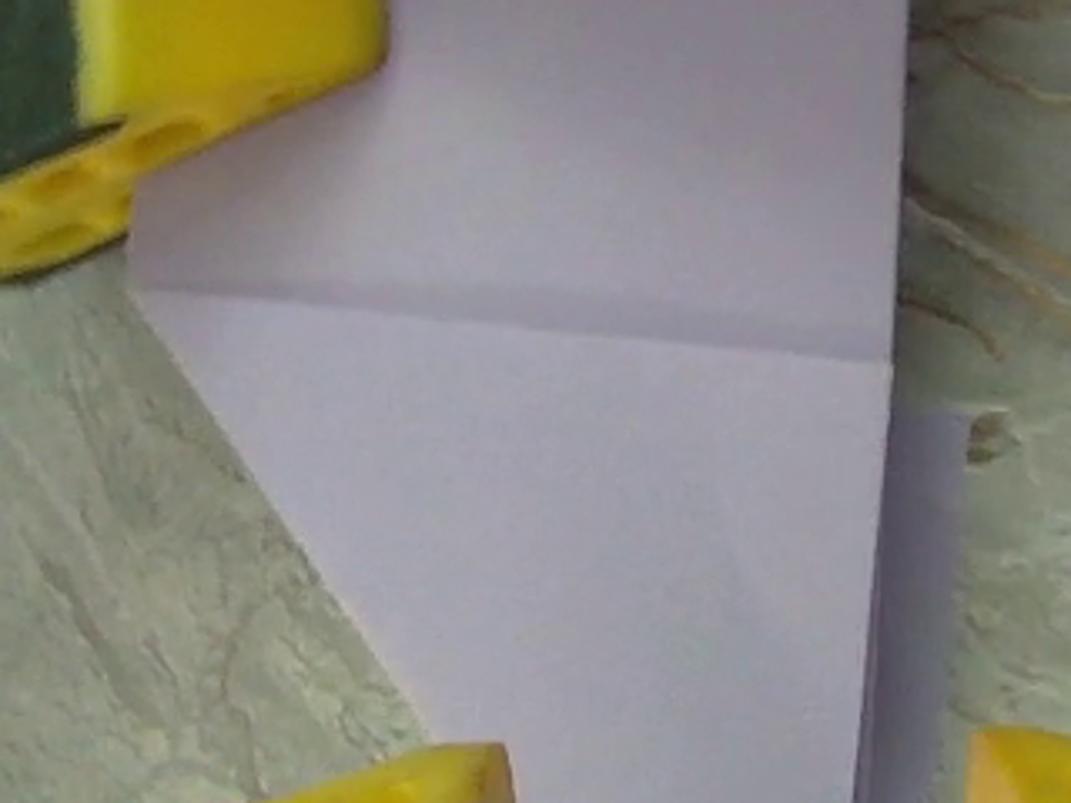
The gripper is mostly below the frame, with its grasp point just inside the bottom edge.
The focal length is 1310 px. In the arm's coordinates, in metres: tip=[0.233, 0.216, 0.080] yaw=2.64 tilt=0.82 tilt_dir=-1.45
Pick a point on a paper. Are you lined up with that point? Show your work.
Paper: at (533, 312)
Spot straight below the gripper: (1046, 709)
Offset right in the picture ≈ -0.053 m
Offset up in the picture ≈ 0.047 m
Picture right, in the arm's axes = (cos(yaw), sin(yaw)) = (cos(2.64), sin(2.64)) = (-0.877, 0.481)
Picture up, in the arm's axes = (-sin(yaw), cos(yaw)) = (-0.481, -0.877)
Move = offset right × picture right + offset up × picture up = -0.053 × (-0.877, 0.481) + 0.047 × (-0.481, -0.877) = (0.024, -0.067) m
Goal = tip + move = (0.233, 0.216) + (0.024, -0.067) = (0.257, 0.149) m
Distance to move = √(0.024² + (-0.067)²) = 0.071 m
Lined up (within 0.02 m)? 0.071 ≥ 0.02, so no
